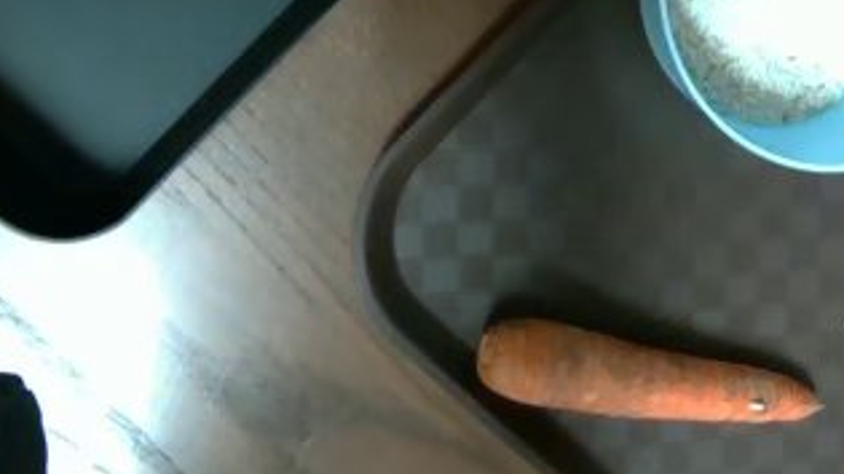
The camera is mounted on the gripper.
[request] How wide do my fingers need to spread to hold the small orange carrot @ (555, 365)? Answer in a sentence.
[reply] For the small orange carrot @ (555, 365), the width is 2.2 cm.
